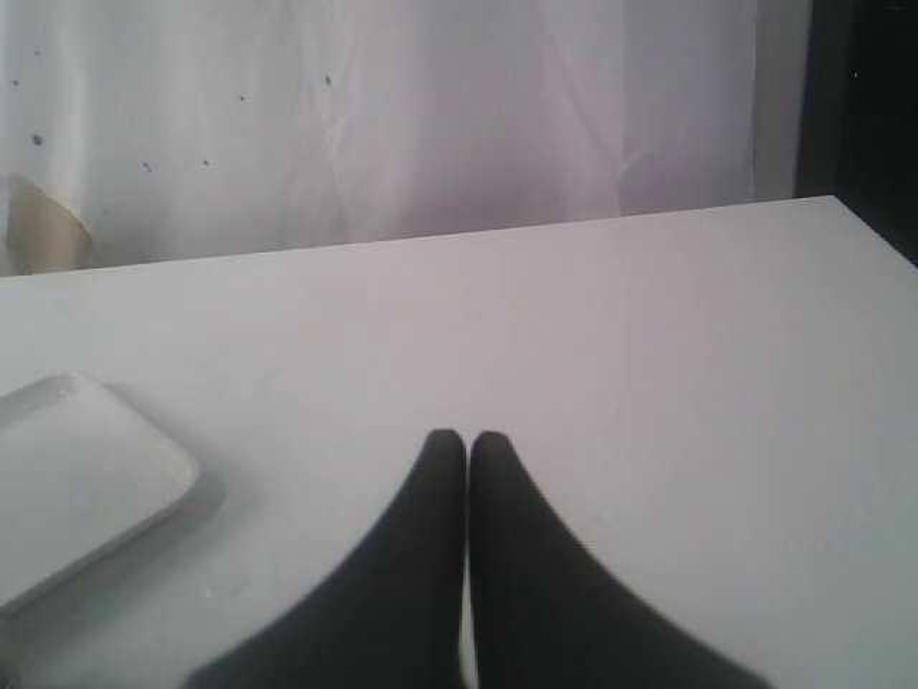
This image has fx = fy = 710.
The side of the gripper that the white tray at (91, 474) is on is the left.
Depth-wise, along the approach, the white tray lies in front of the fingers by twenty-nine centimetres.
